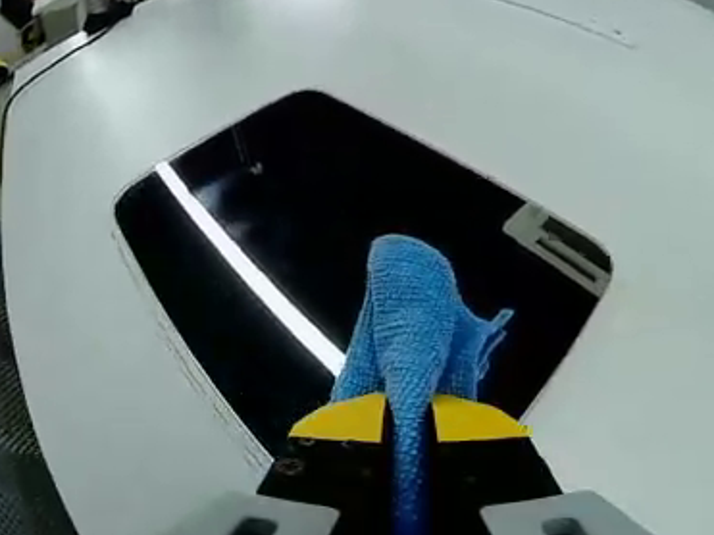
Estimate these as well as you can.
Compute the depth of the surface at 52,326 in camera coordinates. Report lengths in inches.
6.4
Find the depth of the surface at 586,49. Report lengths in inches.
12.1
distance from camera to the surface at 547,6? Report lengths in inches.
15.3
